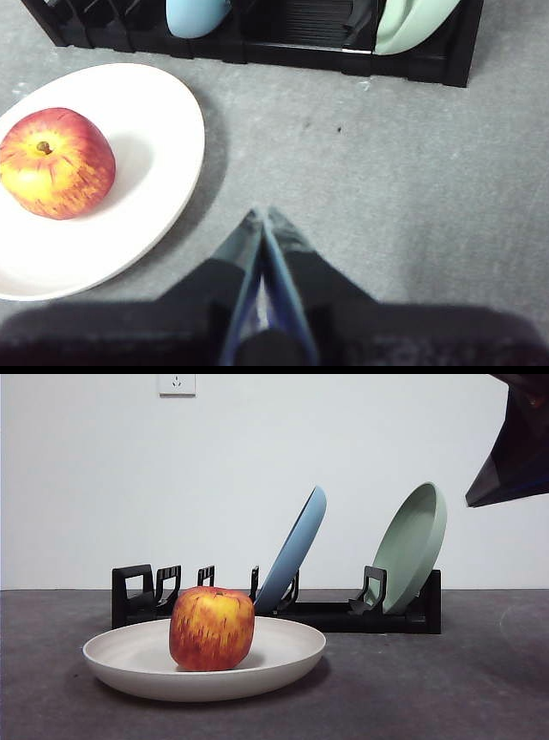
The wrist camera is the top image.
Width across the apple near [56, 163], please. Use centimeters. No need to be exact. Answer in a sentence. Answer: The real-world width of the apple near [56, 163] is close to 8 centimeters.
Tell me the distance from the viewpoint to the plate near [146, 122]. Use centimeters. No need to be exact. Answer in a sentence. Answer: The distance between the lens and the plate near [146, 122] is 35 centimeters.
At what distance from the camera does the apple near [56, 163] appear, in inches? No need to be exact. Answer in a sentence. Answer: The distance between the lens and the apple near [56, 163] is 11 inches.
